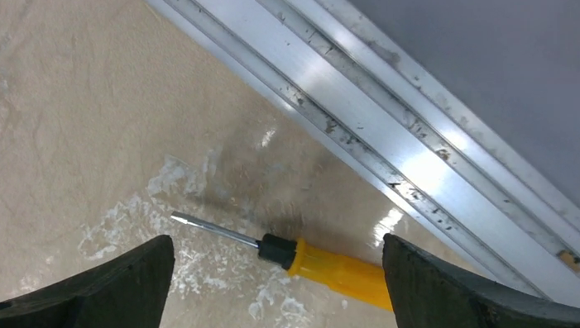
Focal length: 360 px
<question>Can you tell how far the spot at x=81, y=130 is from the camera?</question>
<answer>0.173 meters</answer>
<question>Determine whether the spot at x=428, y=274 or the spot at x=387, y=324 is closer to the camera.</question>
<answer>the spot at x=428, y=274</answer>
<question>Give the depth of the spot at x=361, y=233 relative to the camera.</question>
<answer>0.181 meters</answer>
